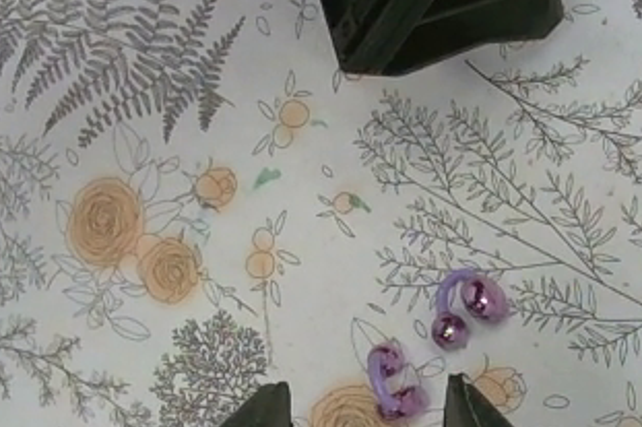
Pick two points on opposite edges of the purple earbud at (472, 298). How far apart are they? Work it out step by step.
Physical span ≈ 2.7 cm
Endpoints: (431, 326), (495, 283)
Span in pixels = sqrt((495 - 431)^2 + (326 - 283)^2) = 77 px
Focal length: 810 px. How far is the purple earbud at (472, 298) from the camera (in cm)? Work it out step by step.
Distance from the camera = focal length * physical span / span in pixels = 810 * 2.7 / 77 = 28.4 cm
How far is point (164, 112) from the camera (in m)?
0.344
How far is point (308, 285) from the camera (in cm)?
31.3
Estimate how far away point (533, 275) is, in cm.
28.2
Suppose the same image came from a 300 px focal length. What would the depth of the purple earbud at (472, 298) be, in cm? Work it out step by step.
Distance from the camera = focal length * physical span / span in pixels = 300 * 2.7 / 77 = 10.5 cm
